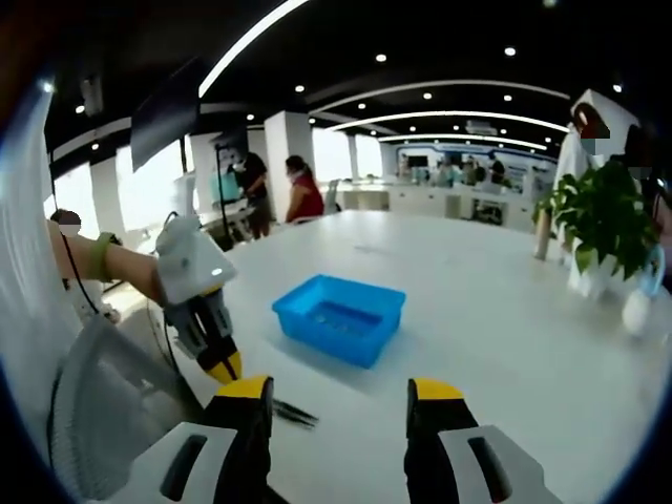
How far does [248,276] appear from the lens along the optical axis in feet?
1.845

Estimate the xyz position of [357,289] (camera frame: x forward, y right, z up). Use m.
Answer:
(0.364, 0.031, -0.031)

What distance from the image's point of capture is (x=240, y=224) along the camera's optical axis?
2364 mm

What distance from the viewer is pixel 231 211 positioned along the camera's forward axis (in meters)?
2.157

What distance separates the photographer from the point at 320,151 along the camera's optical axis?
191.50 inches

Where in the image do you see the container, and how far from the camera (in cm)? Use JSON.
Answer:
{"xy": [341, 316], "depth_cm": 36.7}

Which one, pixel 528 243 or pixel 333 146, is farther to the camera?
pixel 333 146

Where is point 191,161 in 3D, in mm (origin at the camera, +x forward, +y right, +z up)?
(3239, -2844, 2121)

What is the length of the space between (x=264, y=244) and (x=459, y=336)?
75.2cm

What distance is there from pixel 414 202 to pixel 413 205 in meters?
0.045

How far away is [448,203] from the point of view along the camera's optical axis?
2.477 metres

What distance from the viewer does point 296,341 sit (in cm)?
32.2

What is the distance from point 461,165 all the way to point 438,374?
585.7 centimetres

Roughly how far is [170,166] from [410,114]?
5.057 m

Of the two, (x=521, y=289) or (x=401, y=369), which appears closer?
(x=401, y=369)

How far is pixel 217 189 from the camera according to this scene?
1.786 meters

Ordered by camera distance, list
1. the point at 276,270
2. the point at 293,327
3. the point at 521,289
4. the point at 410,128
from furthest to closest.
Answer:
the point at 410,128 > the point at 276,270 > the point at 521,289 > the point at 293,327

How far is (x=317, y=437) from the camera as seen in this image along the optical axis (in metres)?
0.179
